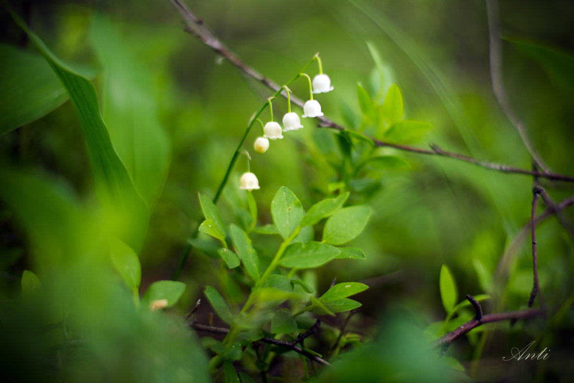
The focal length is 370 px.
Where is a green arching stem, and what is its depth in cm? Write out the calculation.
Position in the image: (231, 167)
Edge pixels: (172, 279), (314, 57)
Size in the image = √((314 − 172)² + (279 − 57)²) = 264 px
True size ≈ 13.0 cm
Depth = focal length × true size / size in the image = 370 × 13.0 / 264 = 18.2 cm
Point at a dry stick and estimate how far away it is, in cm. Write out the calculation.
Position in the image: (264, 340)
Edge pixels: (189, 324), (329, 363)
Size in the image = √((329 − 189)² + (363 − 324)²) = 145 px
True size ≈ 5.6 cm
Depth = focal length × true size / size in the image = 370 × 5.6 / 145 = 14.3 cm
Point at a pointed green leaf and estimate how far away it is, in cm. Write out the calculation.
Position in the image: (307, 255)
Edge pixels: (279, 261), (338, 250)
Size in the image = √((338 − 279)² + (261 − 250)²) = 60 px
True size ≈ 2.2 cm
Depth = focal length × true size / size in the image = 370 × 2.2 / 60 = 13.6 cm
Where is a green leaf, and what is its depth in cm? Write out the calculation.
Position in the image: (100, 152)
Edge pixels: (11, 11), (140, 246)
Size in the image = √((140 − 11)² + (246 − 11)²) = 268 px
True size ≈ 11.8 cm
Depth = focal length × true size / size in the image = 370 × 11.8 / 268 = 16.3 cm
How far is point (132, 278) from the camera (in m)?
0.132
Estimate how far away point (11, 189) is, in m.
0.116
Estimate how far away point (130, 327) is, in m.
0.106
